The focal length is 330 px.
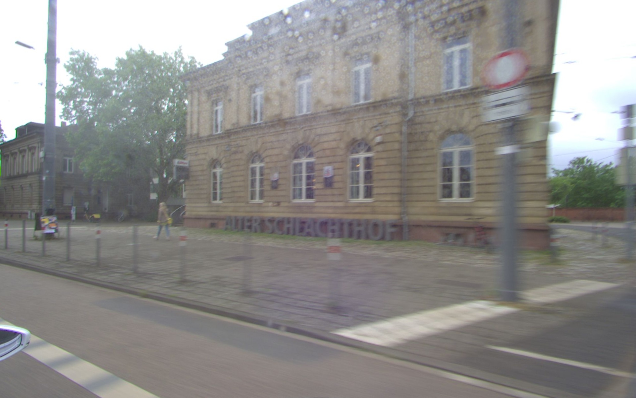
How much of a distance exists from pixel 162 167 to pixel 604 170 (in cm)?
6641

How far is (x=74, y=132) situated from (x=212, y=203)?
84.5ft

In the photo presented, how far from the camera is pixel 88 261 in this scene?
944 cm

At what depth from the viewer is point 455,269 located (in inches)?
320

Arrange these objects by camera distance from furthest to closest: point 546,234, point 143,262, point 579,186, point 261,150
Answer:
point 579,186
point 261,150
point 546,234
point 143,262

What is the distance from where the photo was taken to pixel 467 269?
8159mm

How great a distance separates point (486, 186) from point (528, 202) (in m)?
1.50

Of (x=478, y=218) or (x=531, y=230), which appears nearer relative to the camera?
(x=531, y=230)

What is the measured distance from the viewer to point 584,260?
1027 centimetres

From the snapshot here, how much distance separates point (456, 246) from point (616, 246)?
8.28 metres

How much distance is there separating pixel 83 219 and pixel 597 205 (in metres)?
72.2

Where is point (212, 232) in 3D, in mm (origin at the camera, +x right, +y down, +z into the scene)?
(-6074, 1509, 18629)

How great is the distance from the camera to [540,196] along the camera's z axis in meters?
11.5

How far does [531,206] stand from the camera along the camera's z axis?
11.6 meters

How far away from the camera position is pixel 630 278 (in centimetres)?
766

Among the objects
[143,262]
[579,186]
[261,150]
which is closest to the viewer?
[143,262]

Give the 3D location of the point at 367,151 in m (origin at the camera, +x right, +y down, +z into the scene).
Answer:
(2.28, -2.39, 15.11)

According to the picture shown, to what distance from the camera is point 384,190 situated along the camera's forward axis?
1419 centimetres

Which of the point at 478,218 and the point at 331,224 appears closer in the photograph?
the point at 478,218

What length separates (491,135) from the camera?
40.7 feet

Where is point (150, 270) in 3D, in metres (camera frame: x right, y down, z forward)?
(-4.12, 1.54, 7.97)

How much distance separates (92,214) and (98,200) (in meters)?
2.77

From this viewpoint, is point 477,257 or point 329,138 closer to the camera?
point 477,257
